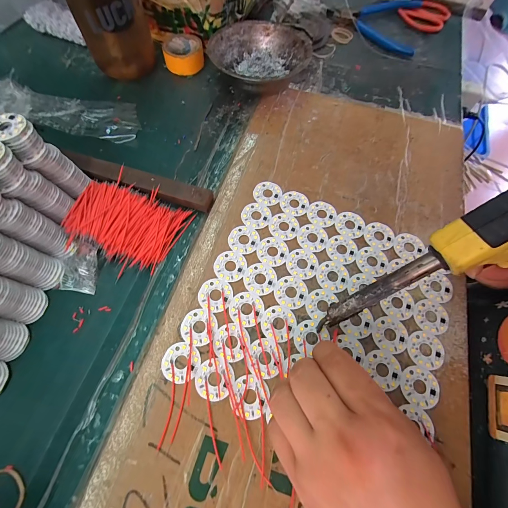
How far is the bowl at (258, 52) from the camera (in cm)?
35.5
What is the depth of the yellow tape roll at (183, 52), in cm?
36.9
